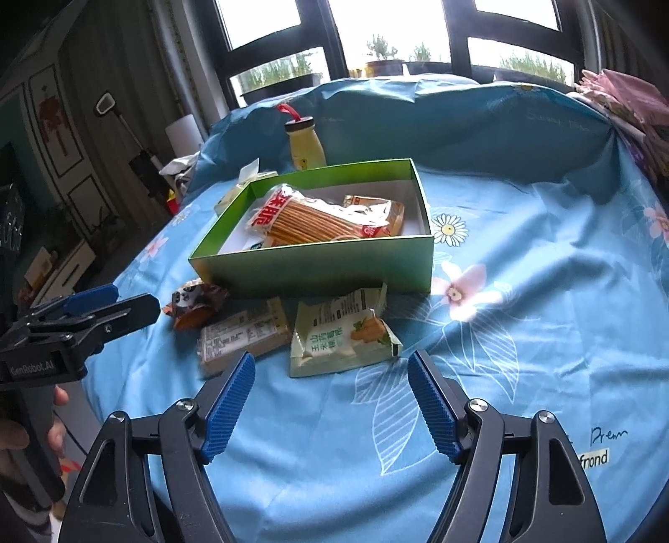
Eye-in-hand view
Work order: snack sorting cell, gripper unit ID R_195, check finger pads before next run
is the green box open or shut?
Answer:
open
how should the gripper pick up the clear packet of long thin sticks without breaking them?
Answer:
Grip it gently across the middle with light force, since the sticks look brittle.
Depth estimate for point x=261, y=217, please. (in centimeters) Just the number.
Answer:
30.3
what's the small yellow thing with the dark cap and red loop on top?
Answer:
a small bottle
The sheet located at x=523, y=301 — depth? (in centimeters) Just the number.
Answer:
20.5
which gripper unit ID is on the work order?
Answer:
The work order lists gripper unit R_195.
Measure the straight-line distance from point x=261, y=217 to the sheet located at x=523, y=301. (in centimeters) Just the number.
Answer:
31.0
